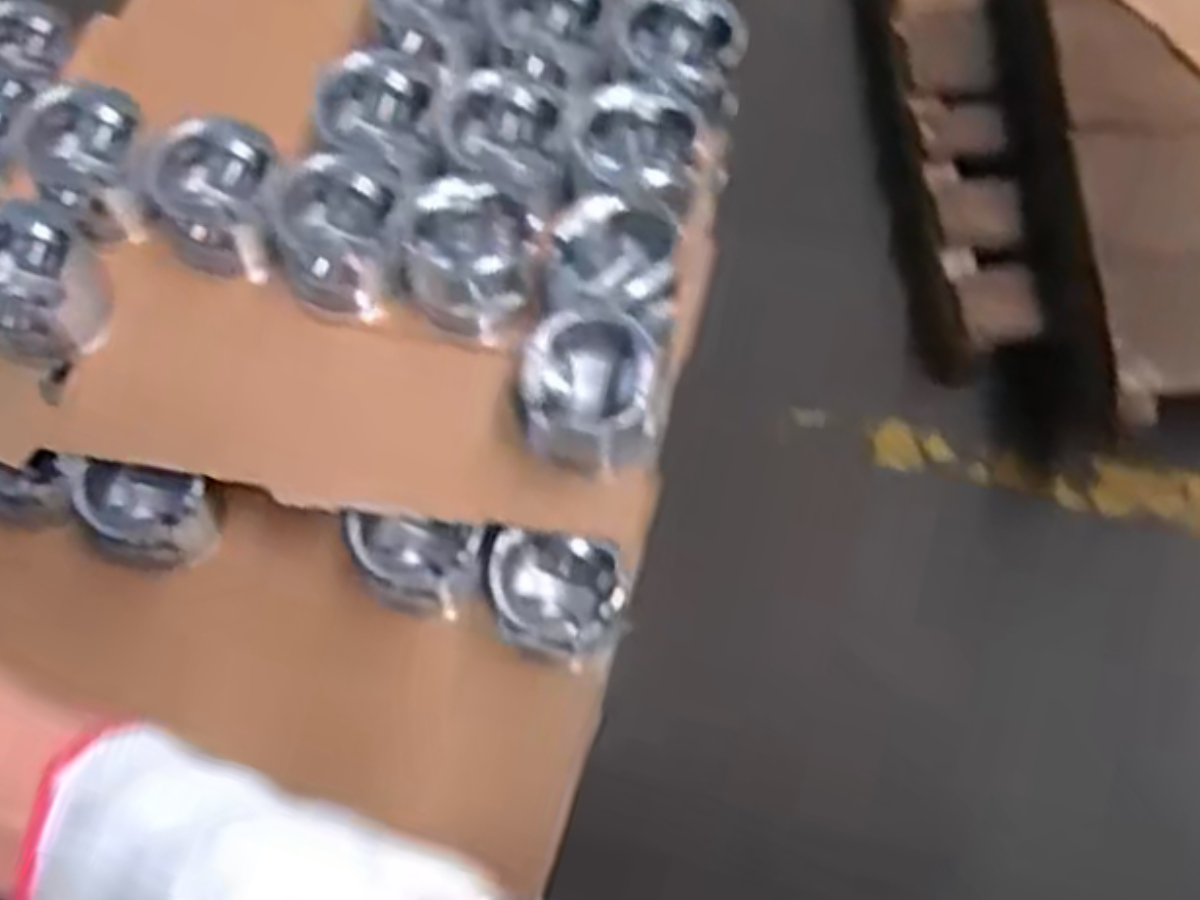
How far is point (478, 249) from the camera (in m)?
1.13
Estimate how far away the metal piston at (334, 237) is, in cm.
118.7
